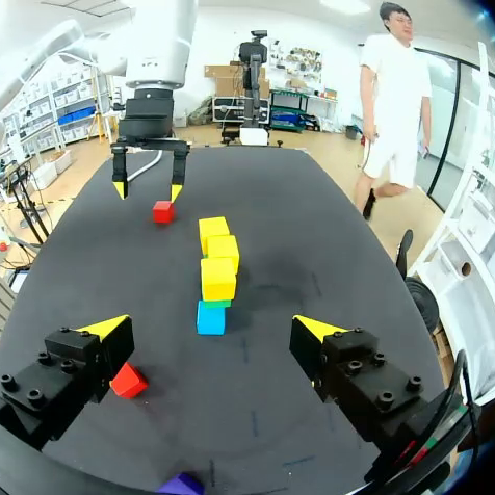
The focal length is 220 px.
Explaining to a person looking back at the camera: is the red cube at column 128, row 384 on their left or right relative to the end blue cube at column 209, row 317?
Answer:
right
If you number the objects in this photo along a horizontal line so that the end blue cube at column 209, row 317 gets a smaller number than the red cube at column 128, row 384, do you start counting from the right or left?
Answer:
right
